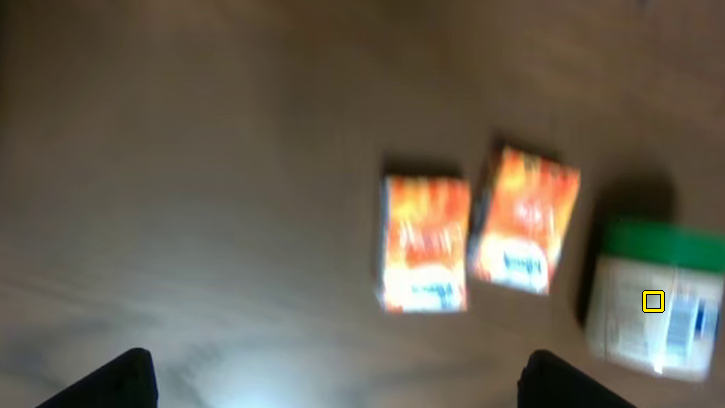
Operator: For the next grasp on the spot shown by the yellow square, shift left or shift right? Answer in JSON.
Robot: {"answer": "right"}
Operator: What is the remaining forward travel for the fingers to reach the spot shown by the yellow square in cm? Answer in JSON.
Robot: {"answer_cm": 15.2}
